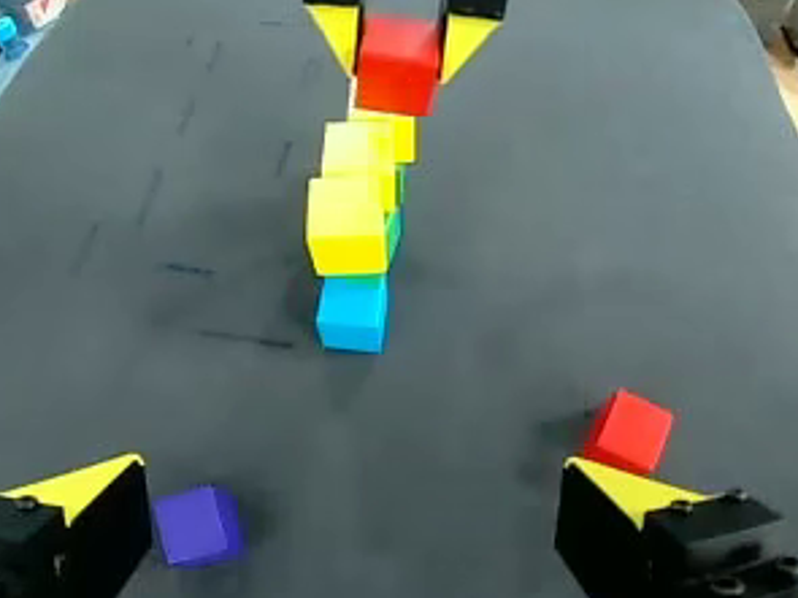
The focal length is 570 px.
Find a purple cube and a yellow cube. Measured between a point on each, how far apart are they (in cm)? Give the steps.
Purple cube: pixel (196, 518), depth ≈ 22.4 cm
Yellow cube: pixel (344, 220), depth ≈ 22.3 cm
Difference in the image plane ≈ 14.4 cm
Depth difference = 22.4 − 22.3 = 0.1 cm
Total distance = √(difference in the image plane² + depth difference²) = √(14.4² + 0.1²) = 14.4 cm
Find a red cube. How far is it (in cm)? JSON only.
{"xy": [628, 437], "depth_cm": 22.3}
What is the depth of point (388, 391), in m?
0.277
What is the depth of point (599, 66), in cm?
38.5
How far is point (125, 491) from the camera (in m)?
0.097
